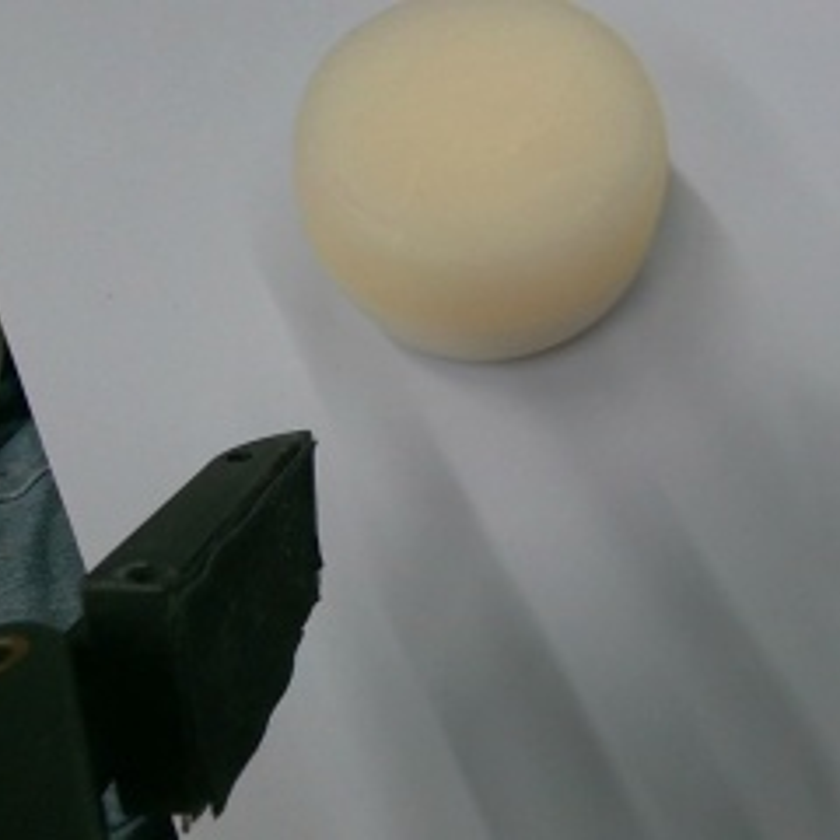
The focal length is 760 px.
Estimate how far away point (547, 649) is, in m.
0.129
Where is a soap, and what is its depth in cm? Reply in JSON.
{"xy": [484, 166], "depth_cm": 12.1}
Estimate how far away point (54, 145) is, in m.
0.172
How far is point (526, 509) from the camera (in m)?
0.138
